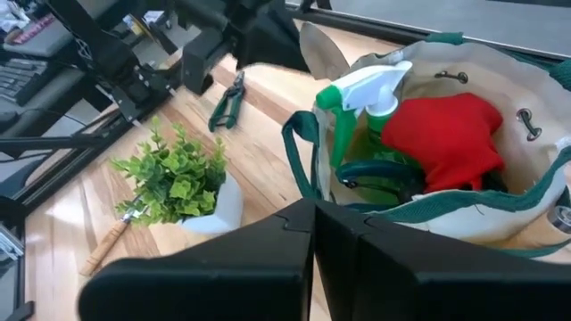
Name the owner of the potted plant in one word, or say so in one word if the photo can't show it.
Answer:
Unknown
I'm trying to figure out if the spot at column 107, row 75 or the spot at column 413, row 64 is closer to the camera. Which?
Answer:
The spot at column 413, row 64
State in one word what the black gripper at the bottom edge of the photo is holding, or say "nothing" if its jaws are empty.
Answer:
Nothing
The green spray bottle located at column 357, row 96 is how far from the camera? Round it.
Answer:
22 cm
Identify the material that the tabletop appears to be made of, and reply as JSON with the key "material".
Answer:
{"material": "wood"}
